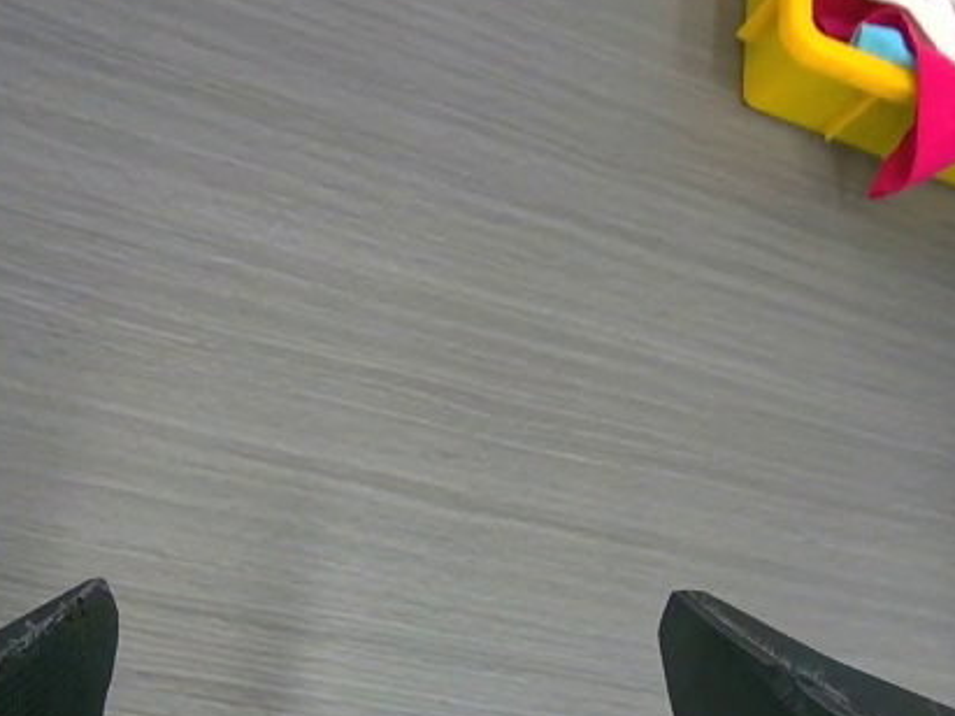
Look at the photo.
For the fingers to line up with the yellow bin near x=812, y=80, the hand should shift 8 inches right.
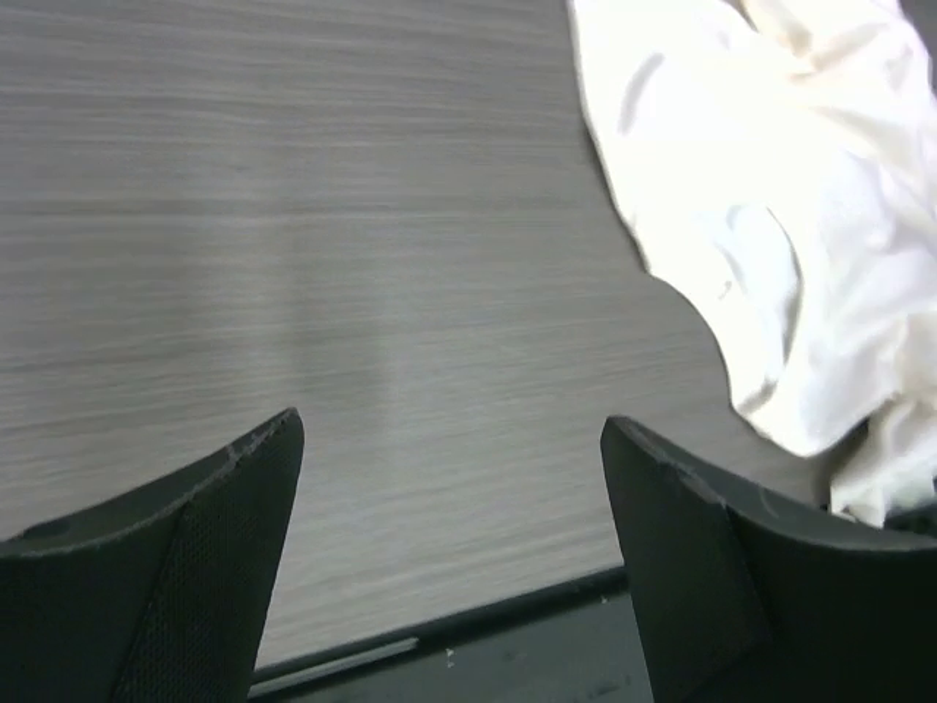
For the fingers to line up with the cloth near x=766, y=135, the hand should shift 8 inches right.
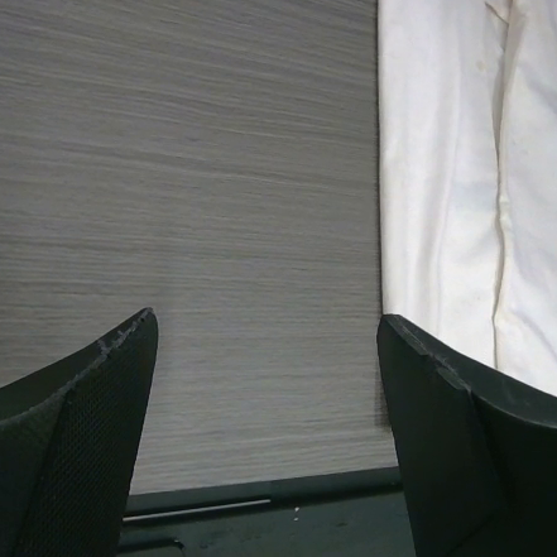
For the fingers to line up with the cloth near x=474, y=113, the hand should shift 8 inches right.
